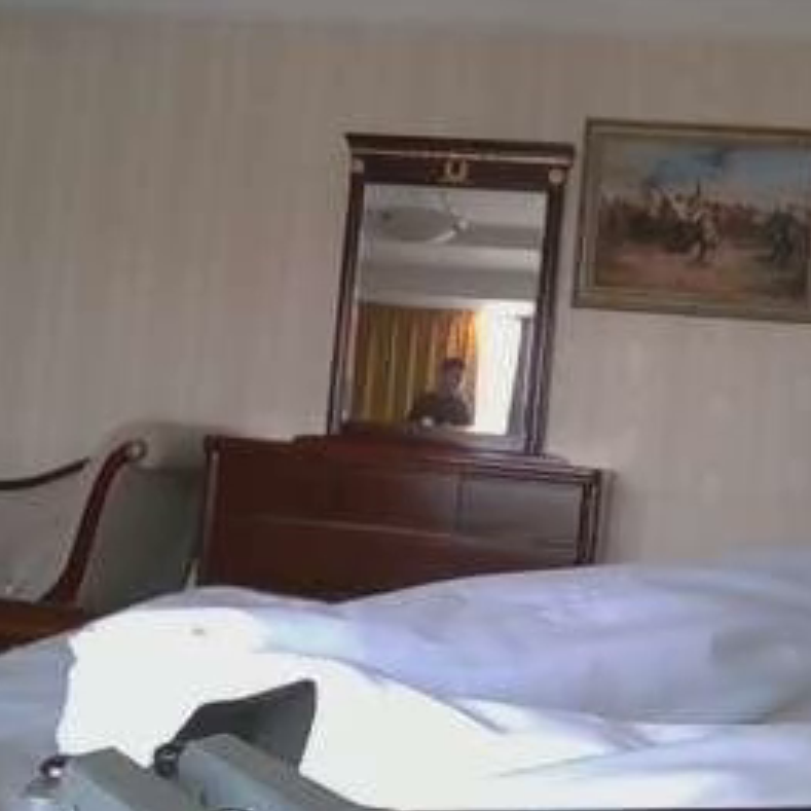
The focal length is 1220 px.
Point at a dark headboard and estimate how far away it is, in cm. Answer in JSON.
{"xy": [316, 516], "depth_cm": 336.3}
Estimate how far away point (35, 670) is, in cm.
133.7
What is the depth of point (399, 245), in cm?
376.1
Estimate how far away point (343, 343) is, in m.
3.770
